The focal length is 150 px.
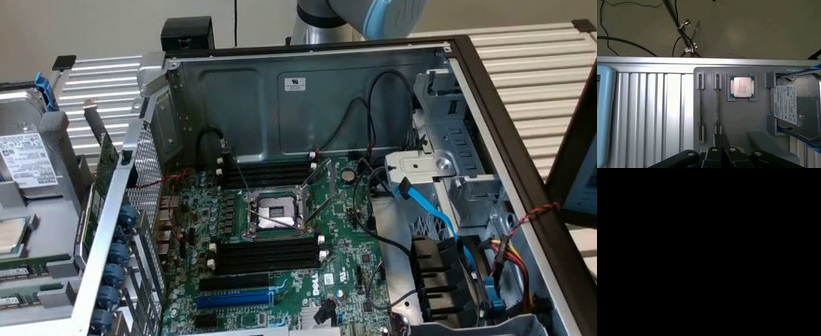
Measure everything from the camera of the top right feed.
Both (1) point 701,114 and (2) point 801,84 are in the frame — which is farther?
(1) point 701,114

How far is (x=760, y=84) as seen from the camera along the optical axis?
1.050 ft

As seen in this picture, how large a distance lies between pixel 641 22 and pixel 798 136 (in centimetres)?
137.4

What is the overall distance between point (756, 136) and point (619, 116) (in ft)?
0.988

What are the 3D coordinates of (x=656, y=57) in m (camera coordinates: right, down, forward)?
(-0.120, -0.060, 0.329)

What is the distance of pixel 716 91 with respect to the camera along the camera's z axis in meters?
0.317

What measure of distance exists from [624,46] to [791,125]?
1.350 metres

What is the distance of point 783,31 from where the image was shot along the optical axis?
1228mm

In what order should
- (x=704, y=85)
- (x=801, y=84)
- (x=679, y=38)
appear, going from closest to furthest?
(x=801, y=84)
(x=704, y=85)
(x=679, y=38)

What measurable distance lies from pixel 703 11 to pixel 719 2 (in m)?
0.163

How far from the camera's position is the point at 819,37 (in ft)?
4.023

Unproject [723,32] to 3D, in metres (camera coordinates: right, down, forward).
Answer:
(0.119, -0.437, 1.217)

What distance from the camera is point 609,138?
1.047 ft

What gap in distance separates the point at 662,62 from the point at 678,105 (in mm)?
103

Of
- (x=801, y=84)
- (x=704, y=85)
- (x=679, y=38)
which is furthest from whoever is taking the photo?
(x=679, y=38)

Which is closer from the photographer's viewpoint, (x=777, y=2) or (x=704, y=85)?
(x=704, y=85)

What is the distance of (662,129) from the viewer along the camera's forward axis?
0.324 m

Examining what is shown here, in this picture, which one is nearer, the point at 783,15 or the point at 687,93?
the point at 687,93

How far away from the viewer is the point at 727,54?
3.955 ft

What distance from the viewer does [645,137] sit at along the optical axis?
32.2 centimetres

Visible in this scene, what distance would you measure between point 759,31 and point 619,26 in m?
1.189

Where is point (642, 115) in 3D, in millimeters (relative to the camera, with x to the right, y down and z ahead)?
(-150, 71, 324)

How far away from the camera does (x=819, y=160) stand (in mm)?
321
